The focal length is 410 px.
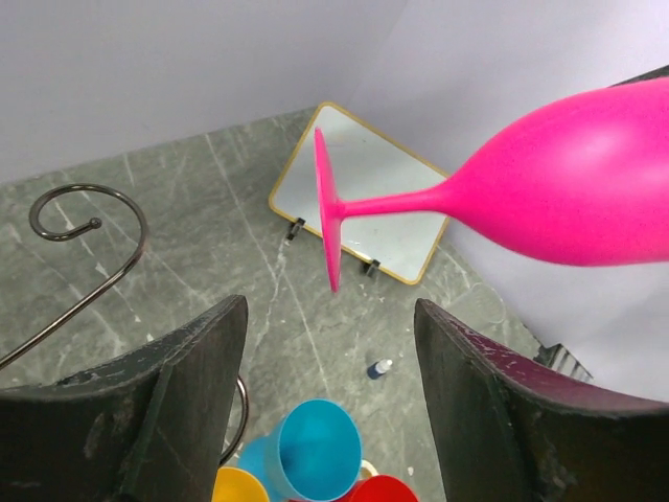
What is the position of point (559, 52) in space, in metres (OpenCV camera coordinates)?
(0.367, -0.326, 0.656)

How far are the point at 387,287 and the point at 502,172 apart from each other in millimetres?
567

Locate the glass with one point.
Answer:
(564,194)

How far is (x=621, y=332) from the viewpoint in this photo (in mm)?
769

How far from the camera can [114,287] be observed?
0.518 meters

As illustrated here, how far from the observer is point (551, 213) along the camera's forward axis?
16.3 cm

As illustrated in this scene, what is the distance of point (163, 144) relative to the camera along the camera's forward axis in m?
0.673

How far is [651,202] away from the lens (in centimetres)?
14.8

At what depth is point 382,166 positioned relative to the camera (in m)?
0.715

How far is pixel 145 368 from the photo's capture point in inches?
3.10

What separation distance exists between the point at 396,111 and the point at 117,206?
59.4 cm

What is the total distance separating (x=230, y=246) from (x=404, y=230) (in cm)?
29.9

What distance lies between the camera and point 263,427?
509 mm

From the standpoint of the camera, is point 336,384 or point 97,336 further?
point 336,384

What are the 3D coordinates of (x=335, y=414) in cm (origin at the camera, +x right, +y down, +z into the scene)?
(0.2, 15.7, 39.9)

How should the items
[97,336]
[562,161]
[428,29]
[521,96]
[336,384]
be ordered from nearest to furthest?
[562,161]
[97,336]
[336,384]
[521,96]
[428,29]

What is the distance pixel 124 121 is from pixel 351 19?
16.89 inches
